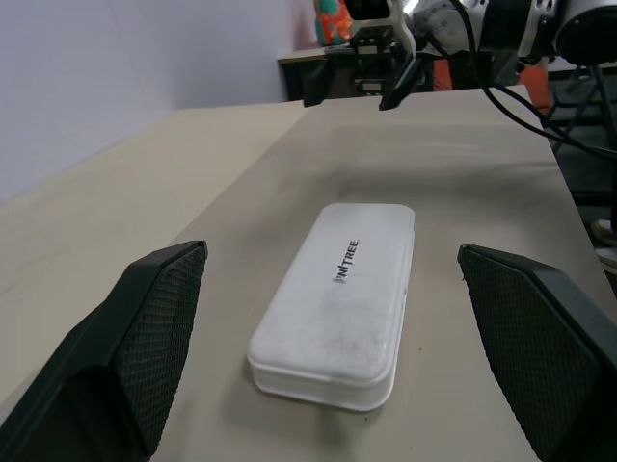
Input: Is point (158, 406) nearer to the camera than point (549, 16), or the other way round?
A) point (549, 16)
B) point (158, 406)
Output: B
Input: Point (396, 71) closer than 7 inches to the lens?
A) No
B) Yes
Output: A
Input: Estimate how far point (549, 16) lies from point (420, 358) in the physical scene.
A) 6.6 inches
B) 12.0 inches
Output: B
Input: Compute the depth of point (330, 321) in camera coordinates.
A) 4.3 inches
B) 9.0 inches
C) 2.0 inches
D) 1.0 inches
Output: B
Input: How far apart, point to point, are point (158, 406) and point (336, 334)?
A) 3.8 inches
B) 6.2 inches
Output: B
Input: What's the distance to point (420, 358) from the camera position?
A) 4.2 inches
B) 19.3 inches
C) 41.7 inches
D) 9.0 inches
Output: D
Input: Give me the depth of point (284, 386).
A) 18.4 inches
B) 8.4 inches
C) 40.1 inches
D) 87.8 inches
Output: B
